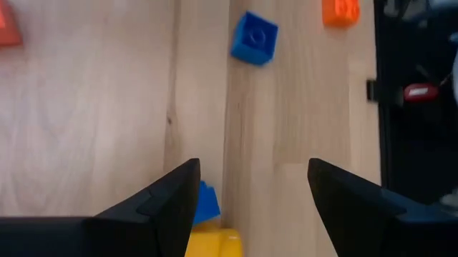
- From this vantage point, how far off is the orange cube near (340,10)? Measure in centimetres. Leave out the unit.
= 22.9
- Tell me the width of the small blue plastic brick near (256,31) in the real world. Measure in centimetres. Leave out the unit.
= 3.5
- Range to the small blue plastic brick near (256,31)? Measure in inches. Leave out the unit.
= 7.4
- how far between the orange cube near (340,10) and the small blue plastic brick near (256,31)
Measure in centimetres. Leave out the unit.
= 10.5
